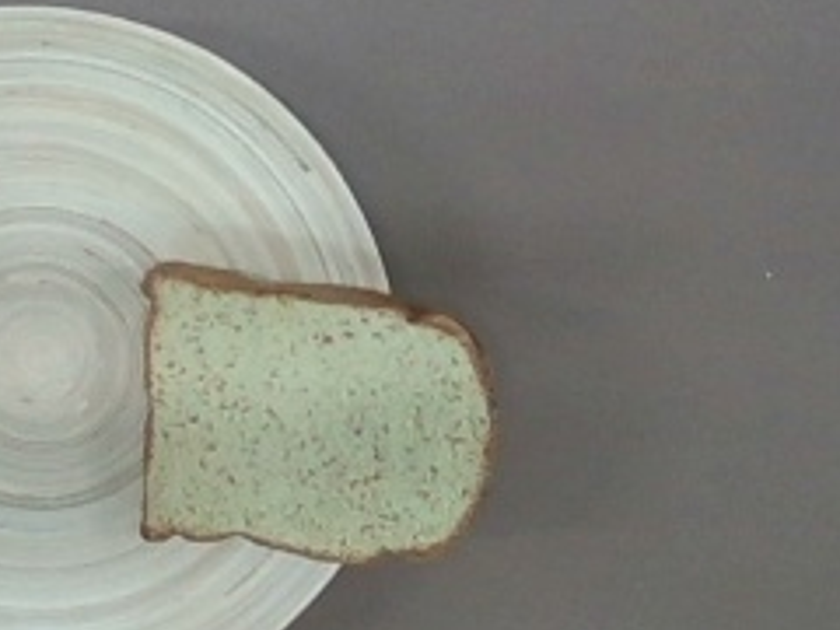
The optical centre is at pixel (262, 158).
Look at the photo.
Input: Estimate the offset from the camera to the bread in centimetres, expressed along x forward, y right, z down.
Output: 53.7, 2.1, 10.5
